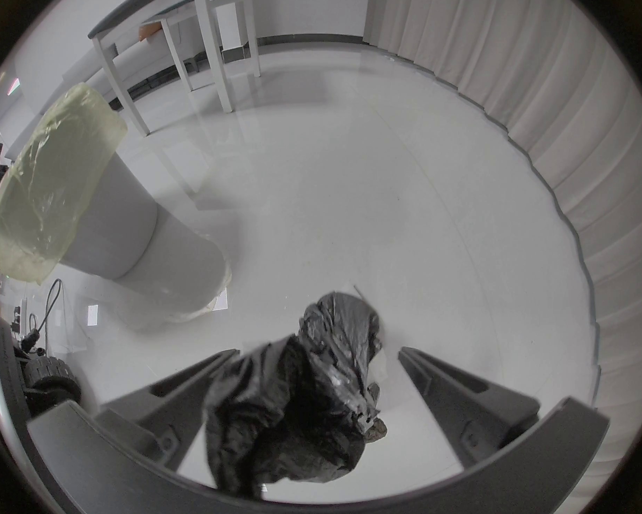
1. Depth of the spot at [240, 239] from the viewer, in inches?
9.5 in
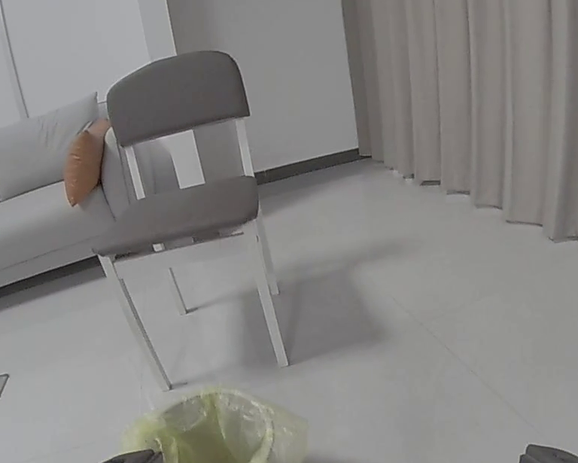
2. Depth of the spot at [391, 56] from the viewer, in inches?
78.8 in
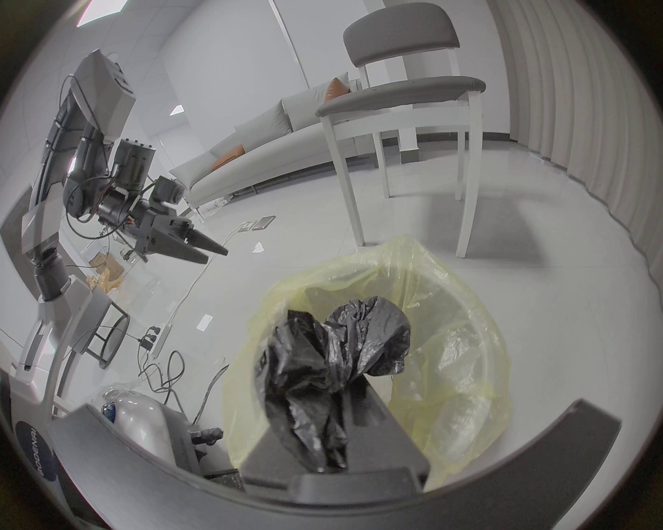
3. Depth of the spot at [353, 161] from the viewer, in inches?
59.4 in
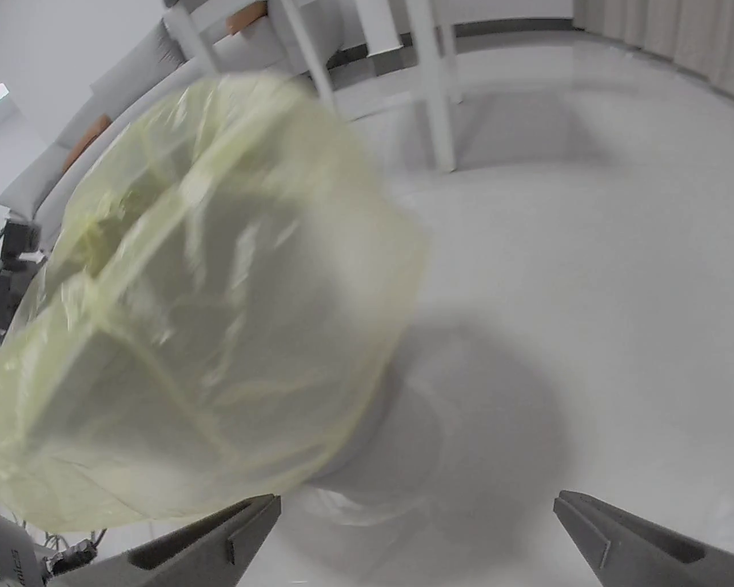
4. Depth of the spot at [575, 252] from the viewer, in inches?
11.9 in
